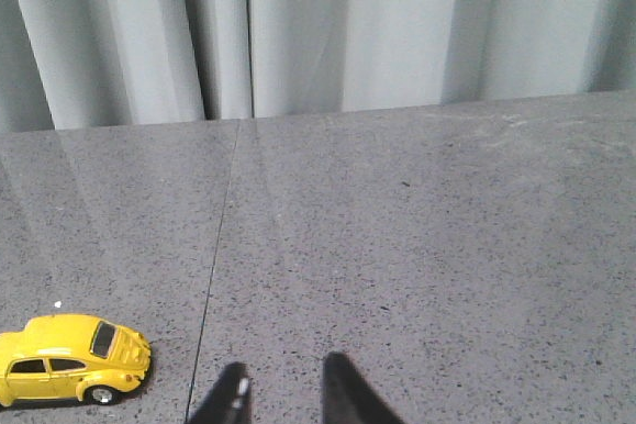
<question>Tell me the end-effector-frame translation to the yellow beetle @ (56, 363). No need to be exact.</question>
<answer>Left: 13 cm / down: 9 cm / forward: 16 cm.</answer>
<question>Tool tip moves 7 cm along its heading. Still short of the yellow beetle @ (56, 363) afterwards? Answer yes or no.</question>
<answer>Yes.</answer>
